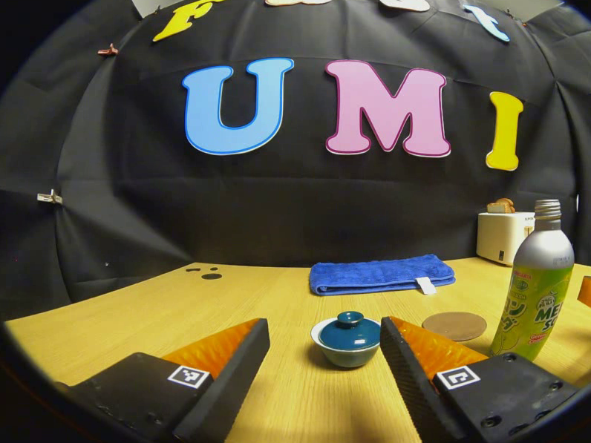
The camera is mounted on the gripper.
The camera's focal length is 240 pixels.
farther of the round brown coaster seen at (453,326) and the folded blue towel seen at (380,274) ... folded blue towel
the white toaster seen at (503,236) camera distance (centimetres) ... 46.0
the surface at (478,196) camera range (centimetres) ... 56.8
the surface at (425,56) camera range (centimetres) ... 46.0
